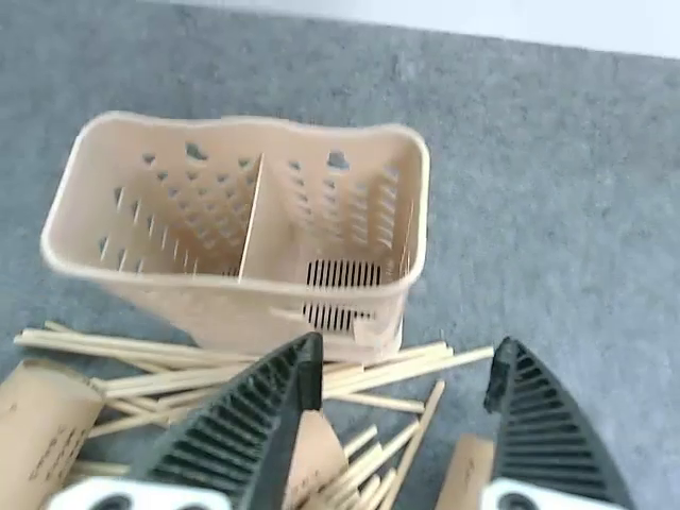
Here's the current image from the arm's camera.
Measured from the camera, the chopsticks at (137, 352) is 12.8 in away.
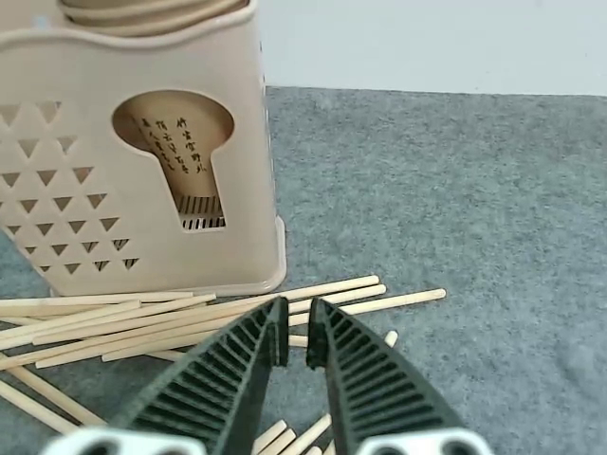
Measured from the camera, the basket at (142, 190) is 7.8 in away.
